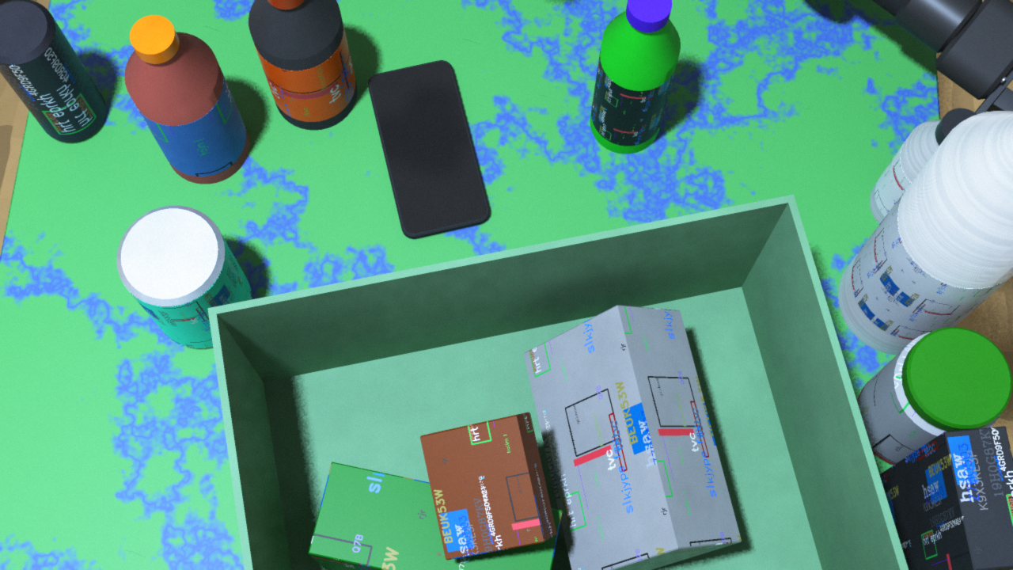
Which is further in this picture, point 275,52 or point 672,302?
point 672,302

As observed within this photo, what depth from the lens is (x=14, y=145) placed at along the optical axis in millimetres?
1902

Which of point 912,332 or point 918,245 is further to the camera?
point 912,332

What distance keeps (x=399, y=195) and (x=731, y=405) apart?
0.302m

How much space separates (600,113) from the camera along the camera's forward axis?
0.979 meters

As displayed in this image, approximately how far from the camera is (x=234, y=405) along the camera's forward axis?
0.795 meters

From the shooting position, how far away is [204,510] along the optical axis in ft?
3.031

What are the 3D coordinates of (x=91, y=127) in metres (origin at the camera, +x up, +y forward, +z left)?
(0.124, 1.008, 0.328)

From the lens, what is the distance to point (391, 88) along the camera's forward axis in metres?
1.027

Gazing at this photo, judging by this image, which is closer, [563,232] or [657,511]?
[657,511]

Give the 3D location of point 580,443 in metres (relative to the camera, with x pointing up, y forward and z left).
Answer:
(-0.108, 0.869, -0.050)

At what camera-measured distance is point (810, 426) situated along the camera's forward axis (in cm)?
87.0

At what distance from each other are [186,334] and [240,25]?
0.926 ft

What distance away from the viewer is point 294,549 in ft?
2.993

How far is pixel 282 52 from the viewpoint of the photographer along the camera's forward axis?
91.2 centimetres

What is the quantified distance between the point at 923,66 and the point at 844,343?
25.2cm

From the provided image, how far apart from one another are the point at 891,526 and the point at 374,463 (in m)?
0.370
